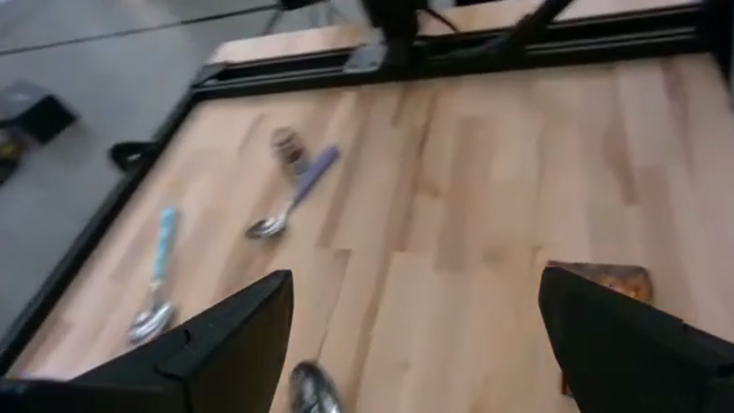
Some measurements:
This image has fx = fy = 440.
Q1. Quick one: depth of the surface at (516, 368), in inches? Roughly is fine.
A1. Somewhere near 13 inches.

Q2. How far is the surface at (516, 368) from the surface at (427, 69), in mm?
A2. Just about 405 millimeters.

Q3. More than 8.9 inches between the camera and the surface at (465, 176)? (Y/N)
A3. Y

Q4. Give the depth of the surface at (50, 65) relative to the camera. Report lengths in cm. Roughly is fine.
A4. 362 centimeters.

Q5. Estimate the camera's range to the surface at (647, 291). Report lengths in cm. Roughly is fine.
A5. It's 33 centimeters away.

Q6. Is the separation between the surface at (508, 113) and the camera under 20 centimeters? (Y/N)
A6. N

